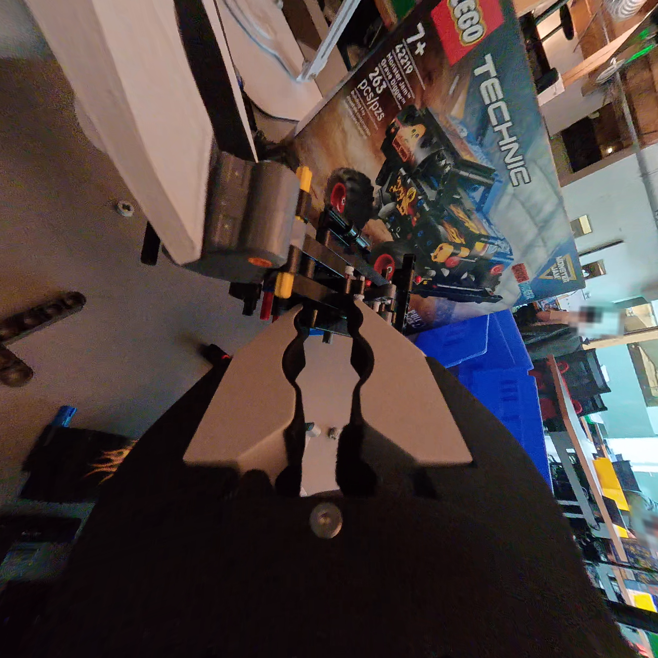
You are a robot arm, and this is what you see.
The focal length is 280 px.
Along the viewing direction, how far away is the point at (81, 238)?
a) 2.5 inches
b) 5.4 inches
b
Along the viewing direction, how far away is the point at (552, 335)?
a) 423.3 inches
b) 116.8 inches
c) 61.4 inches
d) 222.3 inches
b
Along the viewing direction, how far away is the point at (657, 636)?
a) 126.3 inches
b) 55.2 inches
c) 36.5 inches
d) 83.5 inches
d
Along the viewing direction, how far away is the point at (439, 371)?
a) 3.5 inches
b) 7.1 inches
a
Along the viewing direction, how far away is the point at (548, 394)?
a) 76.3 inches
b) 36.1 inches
a
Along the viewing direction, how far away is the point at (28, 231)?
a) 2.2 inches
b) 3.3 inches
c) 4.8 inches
c
